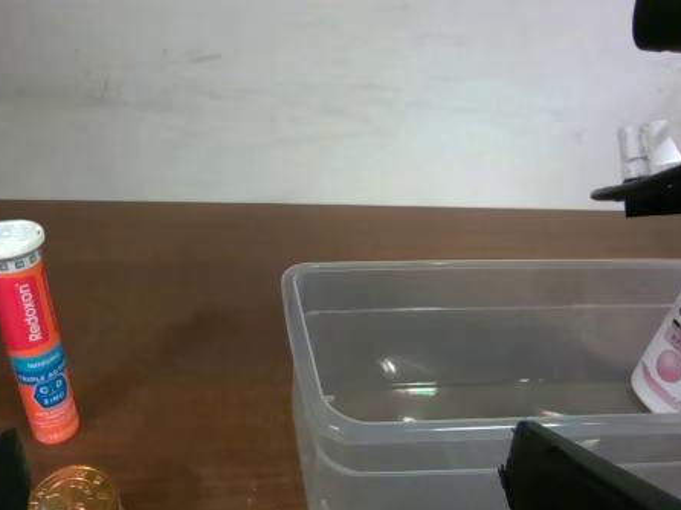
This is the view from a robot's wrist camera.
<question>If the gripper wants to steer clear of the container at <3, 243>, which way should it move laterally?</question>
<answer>Right</answer>
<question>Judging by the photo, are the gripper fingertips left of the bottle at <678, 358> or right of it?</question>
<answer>Left</answer>
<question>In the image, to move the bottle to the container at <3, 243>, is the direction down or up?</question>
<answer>Up</answer>
